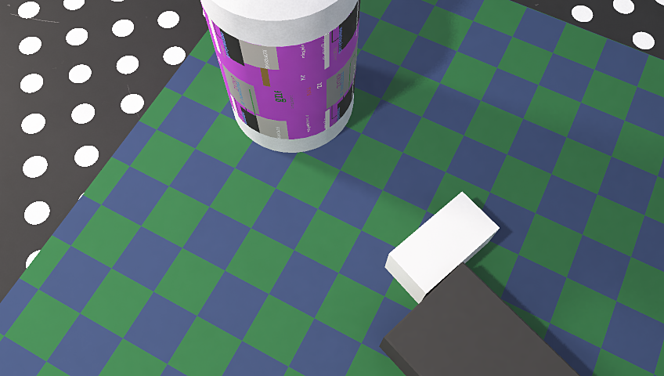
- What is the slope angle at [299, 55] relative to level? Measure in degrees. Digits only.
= 90
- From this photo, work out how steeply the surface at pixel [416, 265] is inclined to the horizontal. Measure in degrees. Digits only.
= 0
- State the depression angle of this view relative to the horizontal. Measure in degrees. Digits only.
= 66
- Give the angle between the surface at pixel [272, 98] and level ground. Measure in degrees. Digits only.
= 90
